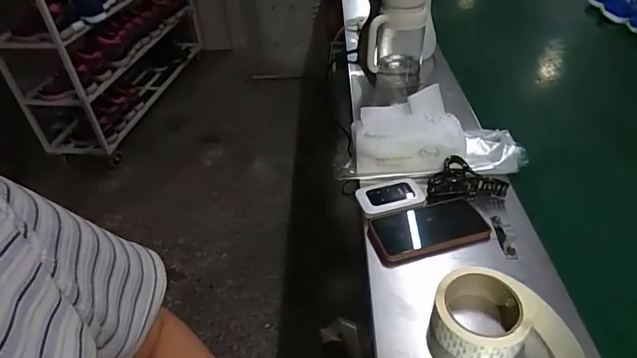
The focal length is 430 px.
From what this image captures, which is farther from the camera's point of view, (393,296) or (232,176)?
(232,176)

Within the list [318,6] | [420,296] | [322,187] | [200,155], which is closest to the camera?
[420,296]

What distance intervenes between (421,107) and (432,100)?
2.5 cm

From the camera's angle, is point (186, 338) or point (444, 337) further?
point (444, 337)

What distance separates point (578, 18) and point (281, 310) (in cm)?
127.7

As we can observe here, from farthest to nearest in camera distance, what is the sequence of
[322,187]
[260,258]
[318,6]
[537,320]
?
[318,6], [322,187], [260,258], [537,320]

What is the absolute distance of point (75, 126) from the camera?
6.260 ft

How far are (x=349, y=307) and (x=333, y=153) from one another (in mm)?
783

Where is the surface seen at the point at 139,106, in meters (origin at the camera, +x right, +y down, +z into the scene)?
(-0.853, -0.346, 2.043)

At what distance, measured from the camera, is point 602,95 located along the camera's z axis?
1215mm

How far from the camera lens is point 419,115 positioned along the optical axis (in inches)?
26.63

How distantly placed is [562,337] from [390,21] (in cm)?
65.5

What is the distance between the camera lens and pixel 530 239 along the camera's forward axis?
0.620 metres

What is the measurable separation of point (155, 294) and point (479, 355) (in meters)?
0.333

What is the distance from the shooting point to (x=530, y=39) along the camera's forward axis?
4.757 feet

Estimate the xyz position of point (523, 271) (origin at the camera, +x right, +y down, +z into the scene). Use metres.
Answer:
(0.279, 0.126, 0.583)

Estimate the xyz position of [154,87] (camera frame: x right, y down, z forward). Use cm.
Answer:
(-85.4, -47.6, 223.9)

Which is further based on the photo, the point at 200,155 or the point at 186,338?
the point at 200,155

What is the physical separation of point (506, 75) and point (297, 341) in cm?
118.2

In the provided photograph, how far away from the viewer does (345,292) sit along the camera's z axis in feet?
4.347

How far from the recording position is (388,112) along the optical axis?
2.327 feet

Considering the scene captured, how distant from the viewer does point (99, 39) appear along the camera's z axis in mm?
1837

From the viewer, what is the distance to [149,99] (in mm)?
2130
